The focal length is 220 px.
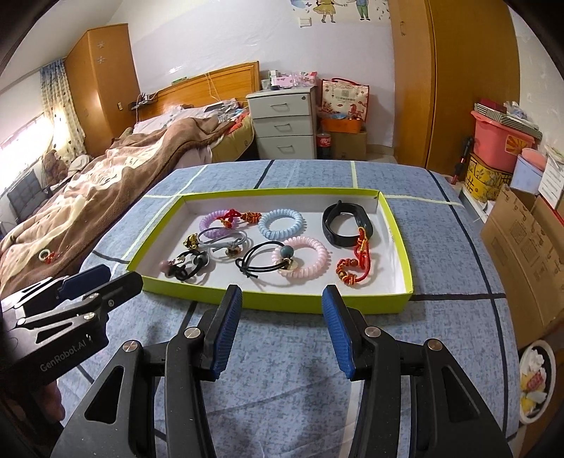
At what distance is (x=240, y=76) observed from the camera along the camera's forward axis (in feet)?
4.439

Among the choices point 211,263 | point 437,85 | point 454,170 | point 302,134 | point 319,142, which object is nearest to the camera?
point 211,263

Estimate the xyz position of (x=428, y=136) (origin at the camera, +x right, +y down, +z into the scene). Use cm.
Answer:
(68.5, -46.8, 75.6)

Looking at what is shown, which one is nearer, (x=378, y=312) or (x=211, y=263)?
(x=378, y=312)

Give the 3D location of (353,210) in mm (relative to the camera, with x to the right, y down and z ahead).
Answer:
(89, -33, 254)

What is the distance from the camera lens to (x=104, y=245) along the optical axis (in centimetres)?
28.2

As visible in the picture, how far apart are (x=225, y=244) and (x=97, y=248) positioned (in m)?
0.264

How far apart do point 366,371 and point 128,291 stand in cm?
15.5

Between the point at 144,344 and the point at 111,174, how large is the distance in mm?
1090

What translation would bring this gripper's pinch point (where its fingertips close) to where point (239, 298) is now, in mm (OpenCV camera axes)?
(-23, -4, -17)

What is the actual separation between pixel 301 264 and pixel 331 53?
1.726 metres

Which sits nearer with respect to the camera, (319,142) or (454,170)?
(454,170)

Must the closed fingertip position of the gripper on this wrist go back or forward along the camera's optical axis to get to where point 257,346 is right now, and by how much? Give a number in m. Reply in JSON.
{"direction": "forward", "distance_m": 0.030}

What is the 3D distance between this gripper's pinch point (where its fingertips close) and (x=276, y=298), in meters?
0.035

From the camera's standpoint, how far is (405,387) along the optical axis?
0.368ft

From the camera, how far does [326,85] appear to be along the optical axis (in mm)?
1240

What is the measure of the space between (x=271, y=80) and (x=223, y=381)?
1.778m

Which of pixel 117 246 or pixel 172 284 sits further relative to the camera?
pixel 117 246

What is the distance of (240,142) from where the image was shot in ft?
3.953

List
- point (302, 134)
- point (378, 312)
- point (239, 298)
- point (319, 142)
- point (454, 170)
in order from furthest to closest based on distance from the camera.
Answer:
point (319, 142) → point (302, 134) → point (454, 170) → point (378, 312) → point (239, 298)

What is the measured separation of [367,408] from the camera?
0.142 ft

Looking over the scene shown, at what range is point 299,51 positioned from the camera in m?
1.203

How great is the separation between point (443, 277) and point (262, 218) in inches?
8.63

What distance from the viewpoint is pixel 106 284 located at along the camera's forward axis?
4.31 inches

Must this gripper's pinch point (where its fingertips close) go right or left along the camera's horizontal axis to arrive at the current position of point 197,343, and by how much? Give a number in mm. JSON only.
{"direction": "left", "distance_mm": 33}

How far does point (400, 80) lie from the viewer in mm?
994

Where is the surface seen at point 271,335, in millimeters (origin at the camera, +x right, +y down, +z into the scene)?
(-8, 81, 165)
